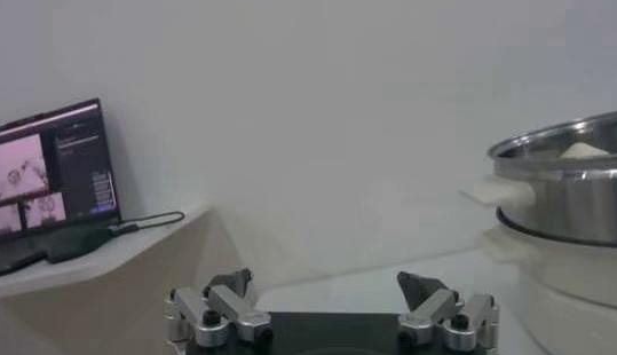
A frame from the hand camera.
<question>What depth does the camera see the surface at (91, 42) at?
a) 76 centimetres
b) 130 centimetres</question>
<answer>a)</answer>
<question>At what distance from the camera does the surface at (558, 79) appear?
a) 35 centimetres
b) 64 centimetres
c) 224 centimetres
d) 120 centimetres</question>
<answer>b)</answer>
<question>I need to know which of the surface at (422, 173) and the surface at (30, 350) is farther from the camera.
a) the surface at (422, 173)
b) the surface at (30, 350)</question>
<answer>b)</answer>
